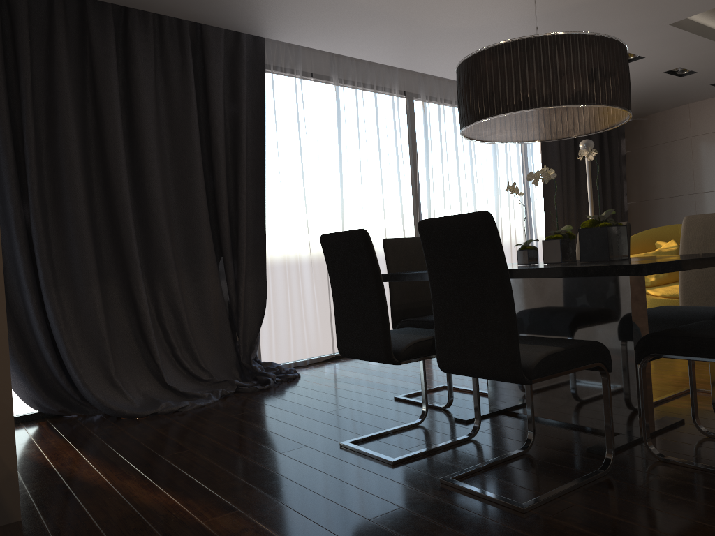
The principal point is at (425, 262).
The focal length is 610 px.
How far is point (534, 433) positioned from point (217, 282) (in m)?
2.77

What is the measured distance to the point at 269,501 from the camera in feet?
7.17

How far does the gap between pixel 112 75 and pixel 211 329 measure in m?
1.79

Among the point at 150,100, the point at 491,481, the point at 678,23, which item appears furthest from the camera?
the point at 678,23

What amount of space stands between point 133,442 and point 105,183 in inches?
67.2

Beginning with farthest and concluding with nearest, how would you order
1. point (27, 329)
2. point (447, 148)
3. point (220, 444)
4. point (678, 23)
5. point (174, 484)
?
1. point (447, 148)
2. point (678, 23)
3. point (27, 329)
4. point (220, 444)
5. point (174, 484)

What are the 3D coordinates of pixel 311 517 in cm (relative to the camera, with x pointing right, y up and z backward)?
(-37, -84, -202)

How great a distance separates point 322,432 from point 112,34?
2.85 meters

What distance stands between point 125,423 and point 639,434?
2793 mm

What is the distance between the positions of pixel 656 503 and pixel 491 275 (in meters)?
0.89

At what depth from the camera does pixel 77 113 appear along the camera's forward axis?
12.4 feet

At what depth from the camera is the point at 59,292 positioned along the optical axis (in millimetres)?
3621

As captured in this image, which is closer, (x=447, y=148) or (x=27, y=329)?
(x=27, y=329)

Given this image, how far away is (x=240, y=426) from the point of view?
3.28m

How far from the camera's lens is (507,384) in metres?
3.15

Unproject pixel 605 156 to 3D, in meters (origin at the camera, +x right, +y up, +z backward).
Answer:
(2.34, 1.37, -7.99)

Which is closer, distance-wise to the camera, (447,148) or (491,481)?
(491,481)

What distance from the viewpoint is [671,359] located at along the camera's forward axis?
14.1ft

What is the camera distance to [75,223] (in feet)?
12.0

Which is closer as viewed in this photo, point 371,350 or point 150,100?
point 371,350

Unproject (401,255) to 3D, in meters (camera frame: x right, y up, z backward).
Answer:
(-0.14, 0.04, -3.73)

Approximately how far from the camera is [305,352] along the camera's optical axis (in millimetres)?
5073

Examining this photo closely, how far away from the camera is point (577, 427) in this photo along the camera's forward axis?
9.30 ft
